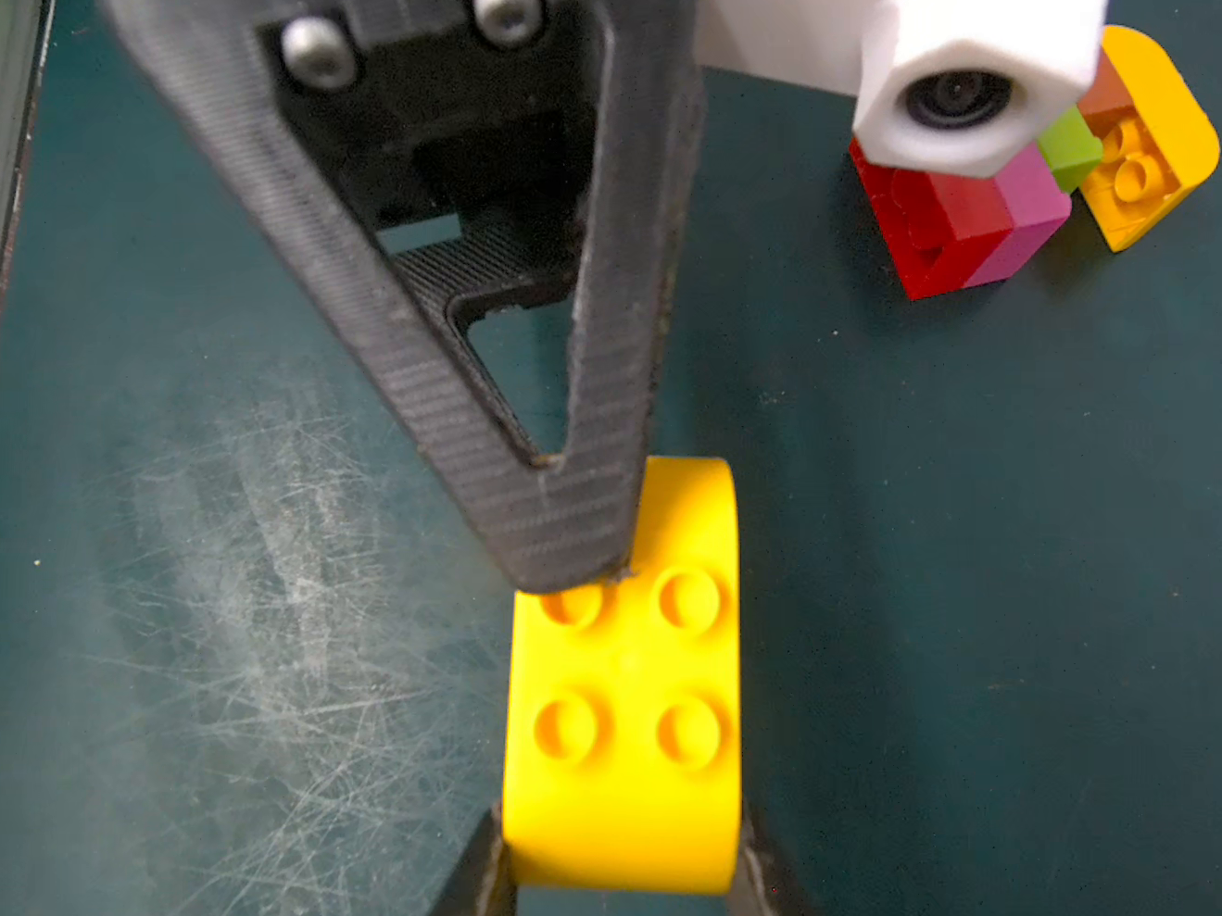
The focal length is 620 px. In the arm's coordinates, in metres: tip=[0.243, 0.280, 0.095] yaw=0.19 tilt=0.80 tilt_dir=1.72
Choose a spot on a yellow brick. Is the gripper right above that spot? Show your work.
Yellow brick: pixel (625, 696)
Going straight down, the gripper lands at: (603, 848)
Offset right in the picture ≈ 0.002 m
Offset up in the picture ≈ 0.021 m
Picture right, in the arm's axes = (cos(yaw), sin(yaw)) = (cos(0.19), sin(0.19)) = (0.982, 0.189)
Picture up, in the arm's axes = (-sin(yaw), cos(yaw)) = (-0.189, 0.982)
Move = offset right × picture right + offset up × picture up = 0.002 × (0.982, 0.189) + 0.021 × (-0.189, 0.982) = (-0.002, 0.021) m
Target = tip + move = (0.243, 0.280) + (-0.002, 0.021) = (0.241, 0.301) m
Length of the move = √((-0.002)² + 0.021²) = 0.021 m
Lined up (within 0.02 m)? 0.021 ≥ 0.02, so no
